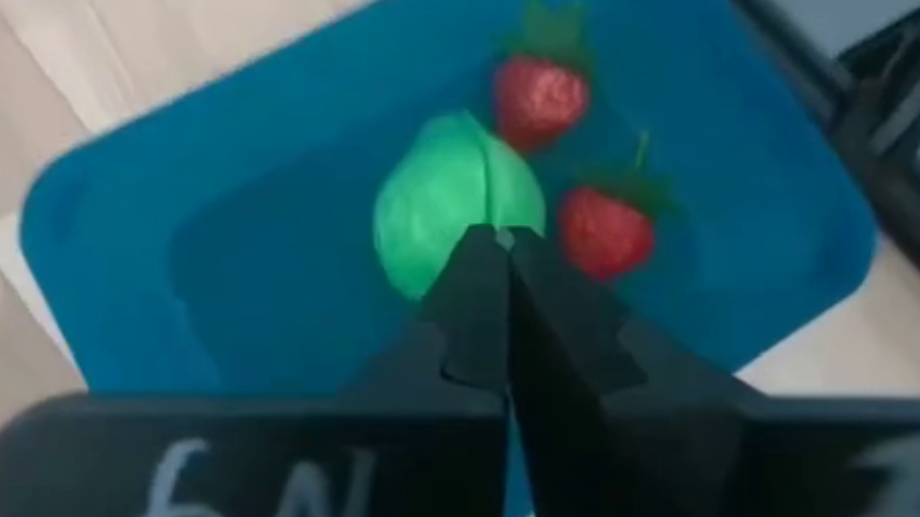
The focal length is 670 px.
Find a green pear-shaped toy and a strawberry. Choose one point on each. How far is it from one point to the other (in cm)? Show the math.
Green pear-shaped toy: pixel (461, 185), depth ≈ 18.4 cm
Strawberry: pixel (543, 76), depth ≈ 21.3 cm
Offset in the image plane ≈ 4.3 cm
Depth offset = 21.3 − 18.4 = 2.9 cm
Distance = √(offset in the image plane² + depth offset²) = √(4.3² + 2.9²) = 5.2 cm
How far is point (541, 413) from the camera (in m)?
0.079
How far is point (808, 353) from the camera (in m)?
0.232
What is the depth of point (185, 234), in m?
0.221
